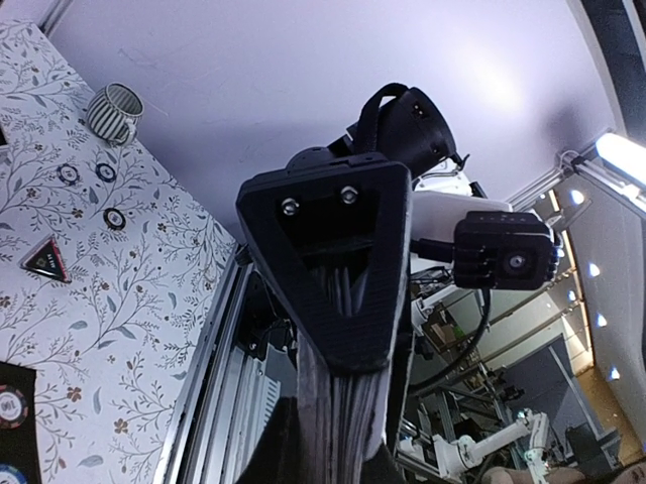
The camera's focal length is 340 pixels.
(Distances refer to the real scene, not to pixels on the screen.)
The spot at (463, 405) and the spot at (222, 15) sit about 371.8 cm from each other.
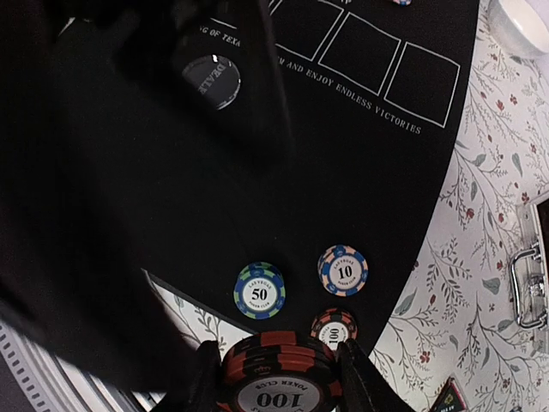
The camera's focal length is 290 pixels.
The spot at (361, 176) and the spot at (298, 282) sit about 11.1 cm from each other.
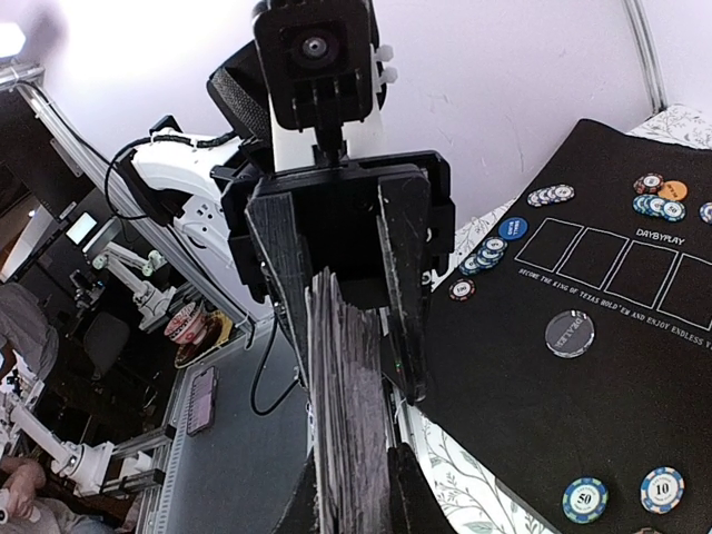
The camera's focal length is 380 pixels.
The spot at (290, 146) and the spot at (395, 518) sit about 18.8 cm from each other.
